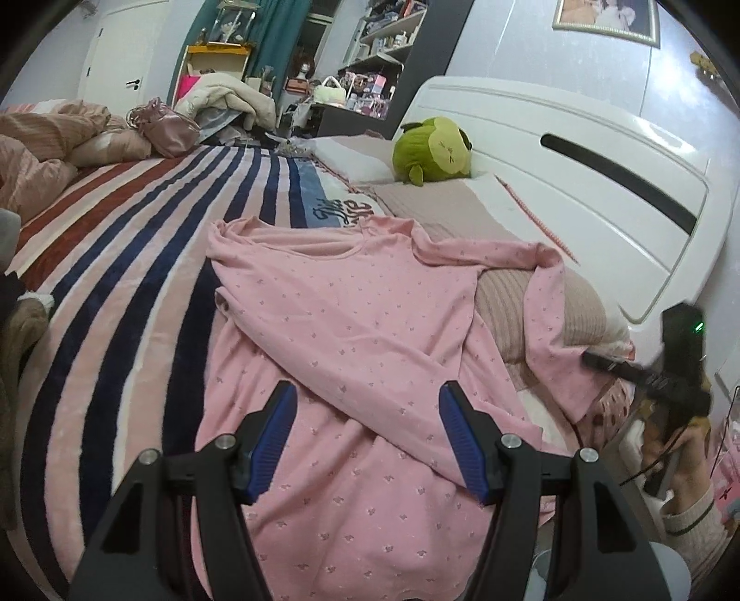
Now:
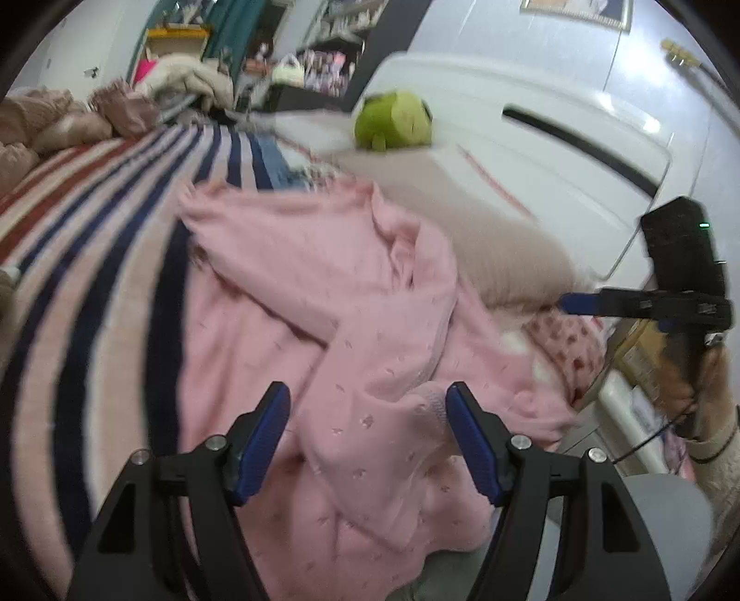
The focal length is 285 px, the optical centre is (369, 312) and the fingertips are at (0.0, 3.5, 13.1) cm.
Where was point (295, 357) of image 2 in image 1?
[305, 415]
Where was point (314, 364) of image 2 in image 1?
[325, 422]
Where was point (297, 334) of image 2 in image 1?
[308, 395]
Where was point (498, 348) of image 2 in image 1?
[512, 403]
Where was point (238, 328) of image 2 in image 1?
[253, 385]
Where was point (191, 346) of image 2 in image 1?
[209, 399]
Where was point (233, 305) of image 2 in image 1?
[250, 359]
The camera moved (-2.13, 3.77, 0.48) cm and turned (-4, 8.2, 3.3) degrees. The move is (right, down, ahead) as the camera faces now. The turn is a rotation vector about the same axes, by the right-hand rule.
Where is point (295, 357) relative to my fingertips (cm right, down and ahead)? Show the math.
Match in image 1: (305, 415)
Lens distortion: too large to triangulate
Depth by eye: about 18.1 cm
Right of the camera: about -4.9 cm
Down from the camera: about 3.0 cm
From the fingertips = (right, down, depth) - fingertips = (-4.9, 3.0, 18.1) - (0.0, 3.5, 13.1) = (-4.9, -0.5, 5.0) cm
Would the fingertips close on that exact spot? no
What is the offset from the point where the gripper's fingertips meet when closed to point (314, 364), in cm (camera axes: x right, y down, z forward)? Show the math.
Match in image 1: (325, 422)
Lens distortion: too large to triangulate
Depth by eye: about 18.2 cm
Right of the camera: about -3.6 cm
Down from the camera: about 3.5 cm
From the fingertips = (right, down, depth) - fingertips = (-3.6, 3.5, 18.2) - (0.0, 3.5, 13.1) = (-3.6, 0.0, 5.1) cm
Would the fingertips close on that exact spot? no
